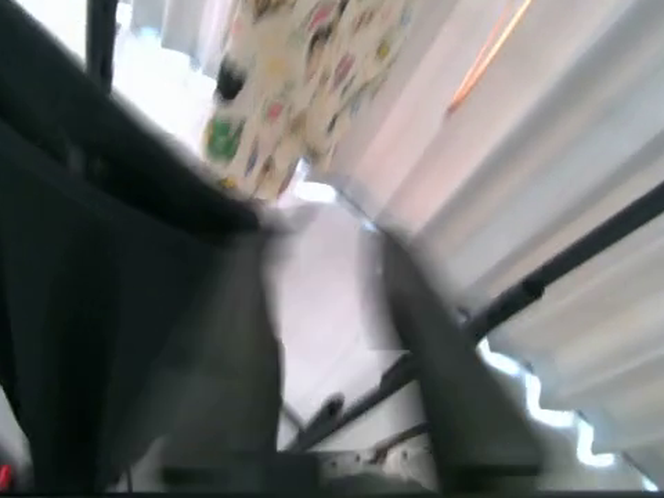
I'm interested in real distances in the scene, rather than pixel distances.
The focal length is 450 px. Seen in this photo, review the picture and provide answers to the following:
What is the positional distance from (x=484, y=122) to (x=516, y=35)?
0.659ft

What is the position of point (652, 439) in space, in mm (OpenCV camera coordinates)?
(827, 496, 1253)

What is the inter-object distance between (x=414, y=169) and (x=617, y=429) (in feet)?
2.92

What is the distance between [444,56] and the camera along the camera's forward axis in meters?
1.11

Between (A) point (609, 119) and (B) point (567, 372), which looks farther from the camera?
(B) point (567, 372)

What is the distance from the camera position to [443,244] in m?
1.34

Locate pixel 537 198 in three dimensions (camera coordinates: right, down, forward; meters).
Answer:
(0.481, -0.120, 1.119)

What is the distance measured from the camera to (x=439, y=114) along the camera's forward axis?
1.19m

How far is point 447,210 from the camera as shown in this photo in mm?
1282

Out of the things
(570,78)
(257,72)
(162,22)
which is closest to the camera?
(257,72)

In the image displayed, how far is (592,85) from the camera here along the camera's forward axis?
0.94 metres

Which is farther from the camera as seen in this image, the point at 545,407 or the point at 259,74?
the point at 545,407

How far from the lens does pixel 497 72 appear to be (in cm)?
106.8

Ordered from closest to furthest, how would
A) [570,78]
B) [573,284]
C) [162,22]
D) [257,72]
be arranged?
1. [257,72]
2. [570,78]
3. [573,284]
4. [162,22]

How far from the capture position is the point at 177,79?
1.51 metres

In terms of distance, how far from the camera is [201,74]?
155.7 centimetres

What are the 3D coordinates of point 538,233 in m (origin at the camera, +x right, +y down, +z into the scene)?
(0.503, -0.039, 1.164)

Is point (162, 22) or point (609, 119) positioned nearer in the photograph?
point (609, 119)

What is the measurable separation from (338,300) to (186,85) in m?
0.92

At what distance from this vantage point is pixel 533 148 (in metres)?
1.07

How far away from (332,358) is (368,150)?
2.056ft

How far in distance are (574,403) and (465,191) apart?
0.67 metres

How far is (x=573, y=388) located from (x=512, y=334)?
0.20 meters
